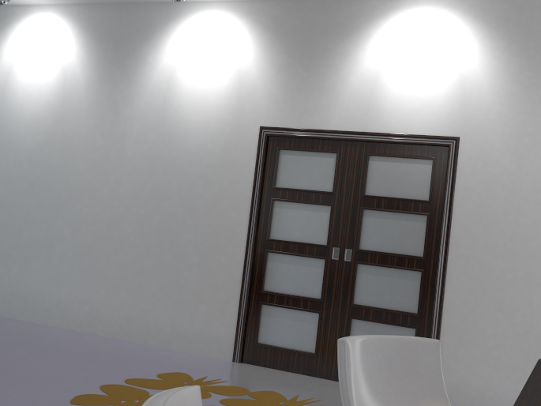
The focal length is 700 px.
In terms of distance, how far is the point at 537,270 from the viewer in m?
5.11

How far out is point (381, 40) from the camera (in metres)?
5.77

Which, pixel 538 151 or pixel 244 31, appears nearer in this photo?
pixel 538 151

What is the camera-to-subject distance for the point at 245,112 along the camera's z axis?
20.6 ft

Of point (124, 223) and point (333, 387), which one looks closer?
point (333, 387)

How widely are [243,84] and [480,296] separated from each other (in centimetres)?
276

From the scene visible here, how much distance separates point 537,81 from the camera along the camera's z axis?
5207mm

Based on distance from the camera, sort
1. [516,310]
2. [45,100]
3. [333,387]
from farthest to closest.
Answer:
[45,100]
[333,387]
[516,310]

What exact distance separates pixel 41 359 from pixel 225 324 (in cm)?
152

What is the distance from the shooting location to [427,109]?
219 inches

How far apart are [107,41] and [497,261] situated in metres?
4.27

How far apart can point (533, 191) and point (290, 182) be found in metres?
2.02

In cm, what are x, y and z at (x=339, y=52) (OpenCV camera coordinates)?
(59, -129, 592)

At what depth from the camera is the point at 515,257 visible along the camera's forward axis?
5186 mm

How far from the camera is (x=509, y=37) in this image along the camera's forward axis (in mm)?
5322

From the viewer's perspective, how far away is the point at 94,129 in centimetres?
696

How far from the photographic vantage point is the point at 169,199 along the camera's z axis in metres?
6.53

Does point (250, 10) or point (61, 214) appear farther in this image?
point (61, 214)

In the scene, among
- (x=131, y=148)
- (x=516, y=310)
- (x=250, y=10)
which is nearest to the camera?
(x=516, y=310)

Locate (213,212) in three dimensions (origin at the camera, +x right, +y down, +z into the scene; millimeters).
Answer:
(-505, 80, 6319)

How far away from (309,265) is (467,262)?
1.33m

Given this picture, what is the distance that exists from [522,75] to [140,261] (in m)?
3.73

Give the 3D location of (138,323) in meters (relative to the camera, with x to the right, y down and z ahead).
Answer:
(-1.21, 1.10, 6.56)
